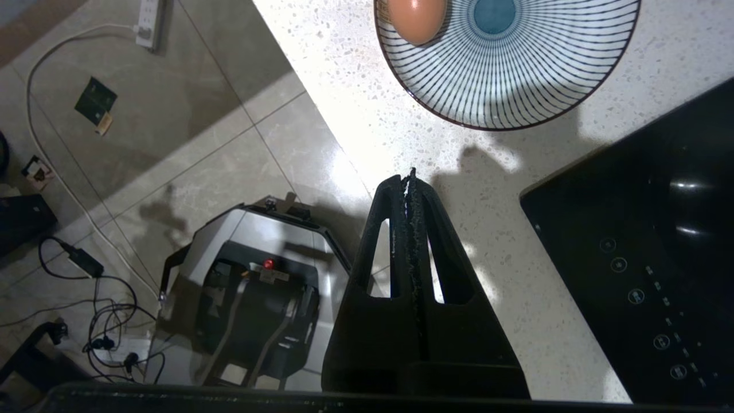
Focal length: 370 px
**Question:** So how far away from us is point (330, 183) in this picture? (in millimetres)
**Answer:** The camera is 1146 mm from point (330, 183).

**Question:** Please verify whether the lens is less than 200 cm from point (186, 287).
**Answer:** Yes

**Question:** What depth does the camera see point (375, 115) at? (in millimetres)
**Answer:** Roughly 290 mm from the viewpoint.

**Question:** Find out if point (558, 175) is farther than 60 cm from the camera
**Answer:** No

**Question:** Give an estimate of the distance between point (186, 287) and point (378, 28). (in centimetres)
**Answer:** Around 91.4 cm.

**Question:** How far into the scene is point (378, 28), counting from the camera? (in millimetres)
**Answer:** Approximately 266 mm.

